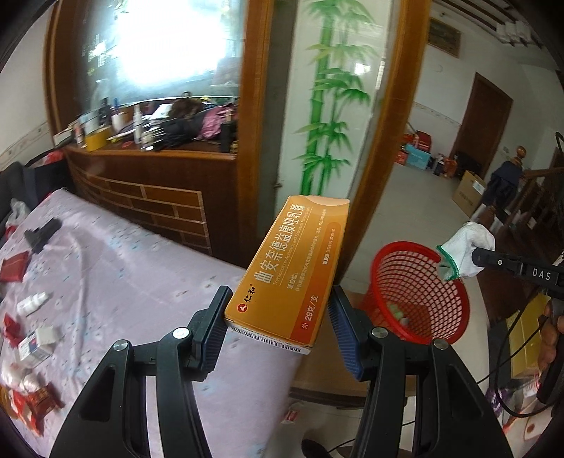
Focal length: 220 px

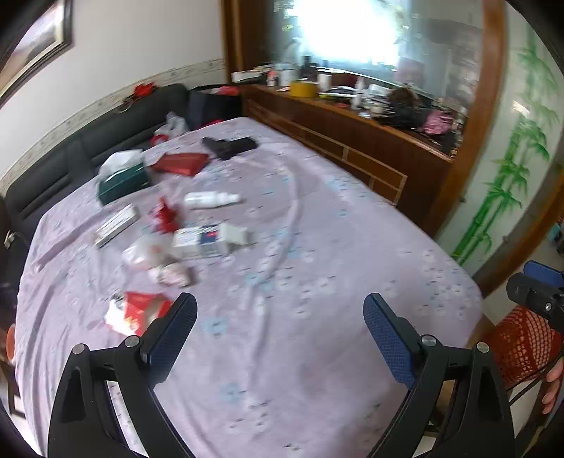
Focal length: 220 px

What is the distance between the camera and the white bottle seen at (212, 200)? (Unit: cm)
36.7 cm
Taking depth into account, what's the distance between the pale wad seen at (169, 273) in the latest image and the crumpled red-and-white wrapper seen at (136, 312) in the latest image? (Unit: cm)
7.2 cm
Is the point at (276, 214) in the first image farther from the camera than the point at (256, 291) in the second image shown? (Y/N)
Y
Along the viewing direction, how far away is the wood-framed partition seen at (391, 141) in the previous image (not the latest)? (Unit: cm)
29.7 cm
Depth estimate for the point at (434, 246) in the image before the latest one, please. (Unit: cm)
154.1 cm
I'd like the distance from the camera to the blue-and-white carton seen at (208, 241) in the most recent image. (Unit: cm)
28.7 cm
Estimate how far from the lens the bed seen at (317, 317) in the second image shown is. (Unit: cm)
24.7 cm
